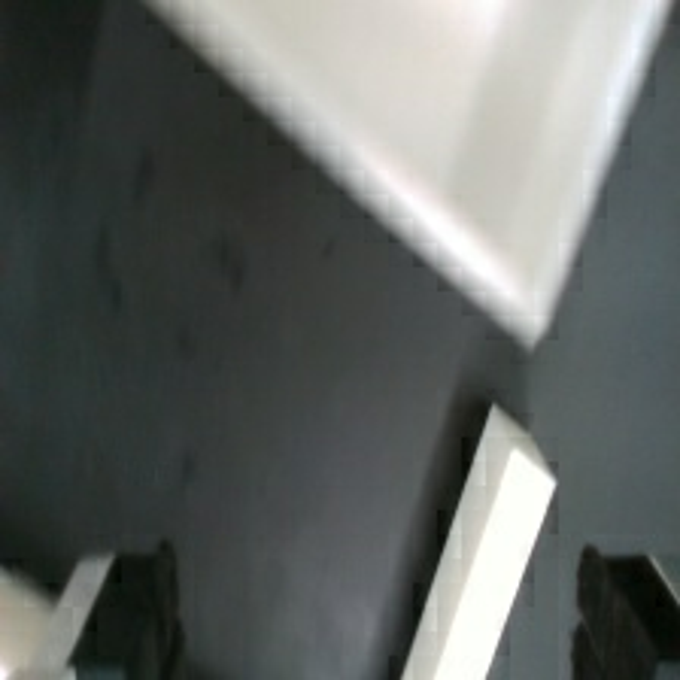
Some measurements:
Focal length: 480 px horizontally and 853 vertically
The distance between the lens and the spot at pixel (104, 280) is 8.7 inches.
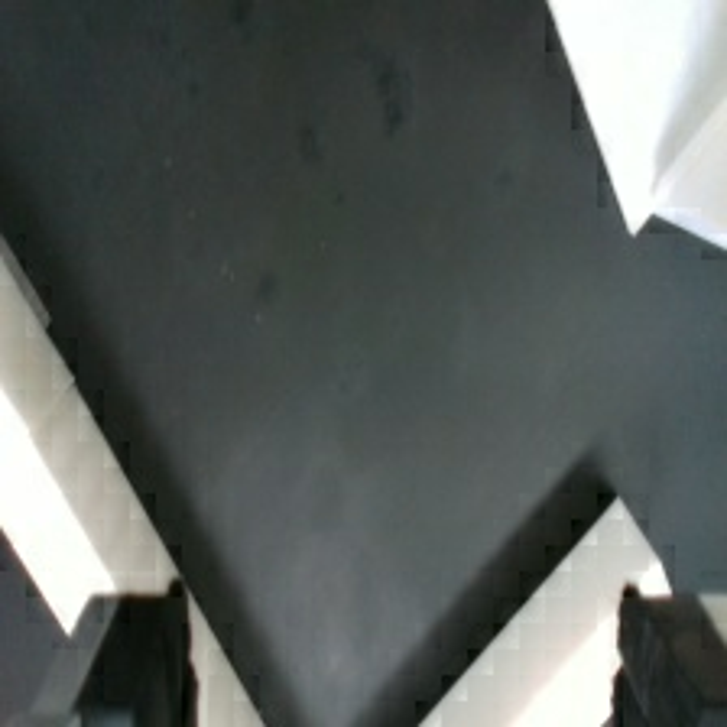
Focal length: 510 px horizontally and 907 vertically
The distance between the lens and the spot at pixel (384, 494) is 8.1 inches.
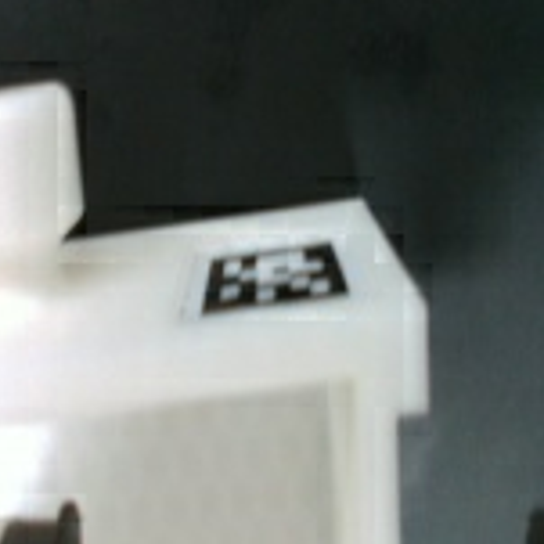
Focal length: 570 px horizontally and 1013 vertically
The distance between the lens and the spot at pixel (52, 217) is 3.2 inches.
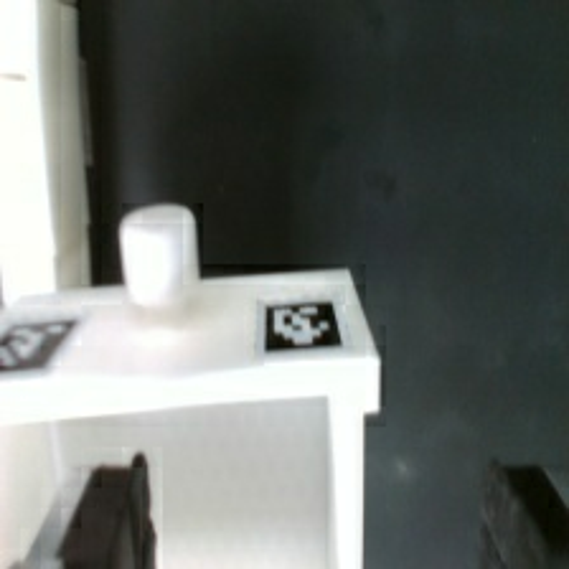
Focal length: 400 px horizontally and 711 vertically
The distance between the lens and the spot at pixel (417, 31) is 6.8 inches.
